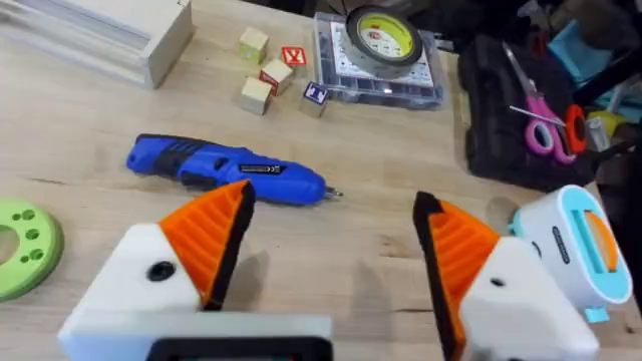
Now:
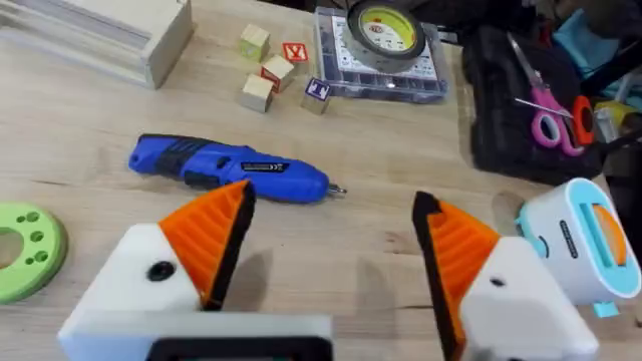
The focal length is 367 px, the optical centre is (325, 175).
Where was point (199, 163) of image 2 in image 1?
[196, 164]
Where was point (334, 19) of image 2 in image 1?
[333, 25]
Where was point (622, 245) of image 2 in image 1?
[613, 251]
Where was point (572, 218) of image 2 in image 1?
[564, 224]
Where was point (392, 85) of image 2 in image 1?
[389, 91]
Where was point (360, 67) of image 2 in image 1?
[358, 72]
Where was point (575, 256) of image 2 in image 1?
[567, 261]
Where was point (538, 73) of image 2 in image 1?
[532, 82]
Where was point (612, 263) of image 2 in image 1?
[603, 269]
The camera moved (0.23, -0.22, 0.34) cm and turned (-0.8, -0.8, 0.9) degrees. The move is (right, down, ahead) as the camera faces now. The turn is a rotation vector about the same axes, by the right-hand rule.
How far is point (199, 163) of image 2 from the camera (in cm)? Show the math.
Same point in image 1: (196, 164)
Lens distortion: small
Corrected for the turn = (196, 164) rotated by (0.8, 0.8, -0.9) degrees = (201, 161)
Shift in x = 201 − 199 = 2 px, too small to triangulate
Depth by eye ≈ 37.2 cm
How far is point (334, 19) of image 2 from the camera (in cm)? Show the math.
Same point in image 1: (333, 25)
Lens distortion: small
Corrected for the turn = (333, 25) rotated by (0.8, 0.8, -0.9) degrees = (336, 19)
Shift in x = 336 − 334 = 2 px, too small to triangulate
Depth by eye ≈ 51.3 cm
